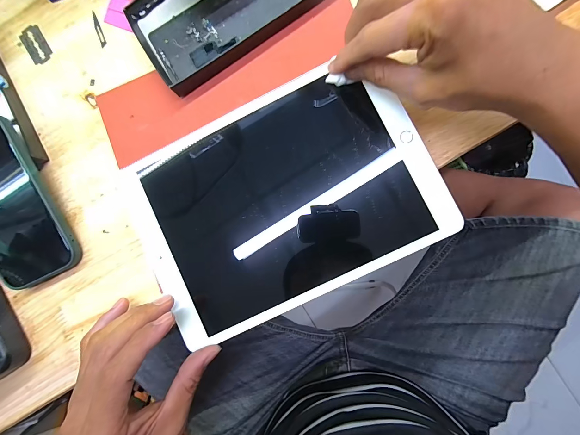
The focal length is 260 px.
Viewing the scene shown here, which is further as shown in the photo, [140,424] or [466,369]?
[466,369]

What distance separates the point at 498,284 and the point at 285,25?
41.7 cm

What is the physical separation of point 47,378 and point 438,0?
0.414m

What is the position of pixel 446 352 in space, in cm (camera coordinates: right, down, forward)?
(21.5, 18.6, 36.4)

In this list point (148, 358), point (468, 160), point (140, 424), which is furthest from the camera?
point (468, 160)

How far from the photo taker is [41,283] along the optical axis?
0.251 m

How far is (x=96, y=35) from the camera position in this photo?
25.5 centimetres

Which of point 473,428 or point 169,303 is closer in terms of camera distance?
point 169,303

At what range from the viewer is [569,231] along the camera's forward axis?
1.138 ft

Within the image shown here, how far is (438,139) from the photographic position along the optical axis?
22.8 centimetres

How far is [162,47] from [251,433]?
48.1cm

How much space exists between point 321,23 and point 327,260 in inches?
13.66

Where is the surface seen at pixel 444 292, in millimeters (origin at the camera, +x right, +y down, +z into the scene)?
(235, 113, 401)

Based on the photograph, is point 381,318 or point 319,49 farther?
point 381,318

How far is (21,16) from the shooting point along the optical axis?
26.0cm

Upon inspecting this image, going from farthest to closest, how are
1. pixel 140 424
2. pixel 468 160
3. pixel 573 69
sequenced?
pixel 468 160 → pixel 140 424 → pixel 573 69

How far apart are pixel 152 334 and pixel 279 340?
0.908 ft

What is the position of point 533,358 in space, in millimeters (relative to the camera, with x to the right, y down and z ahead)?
(320, 185, 346)

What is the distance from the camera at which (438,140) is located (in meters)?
0.228

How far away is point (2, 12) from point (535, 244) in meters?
0.669

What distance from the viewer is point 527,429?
2.769ft

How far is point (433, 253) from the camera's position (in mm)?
441

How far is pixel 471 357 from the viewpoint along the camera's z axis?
13.93 inches
